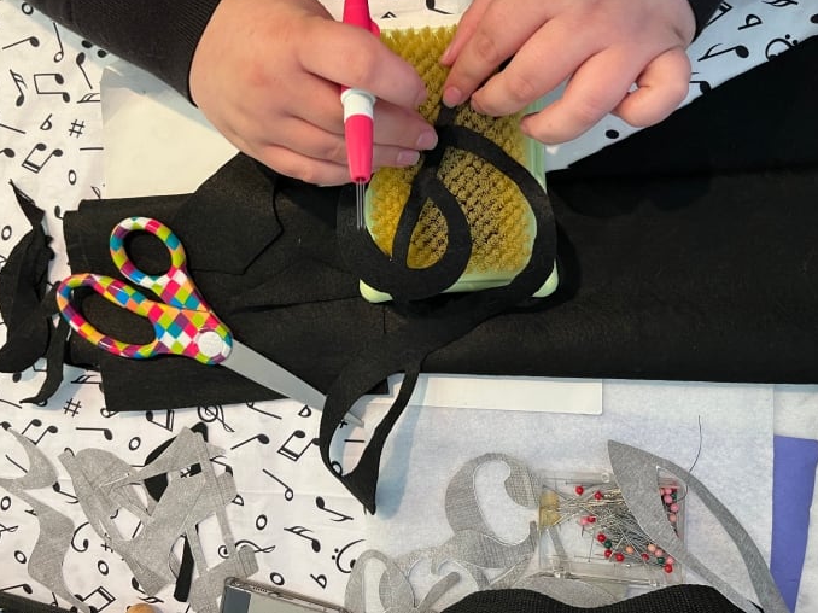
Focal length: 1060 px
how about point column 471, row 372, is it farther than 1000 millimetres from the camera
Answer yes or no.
No.
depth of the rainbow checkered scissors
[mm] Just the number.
642
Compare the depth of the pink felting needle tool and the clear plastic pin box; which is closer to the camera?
pink felting needle tool
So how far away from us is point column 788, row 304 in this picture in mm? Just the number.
582
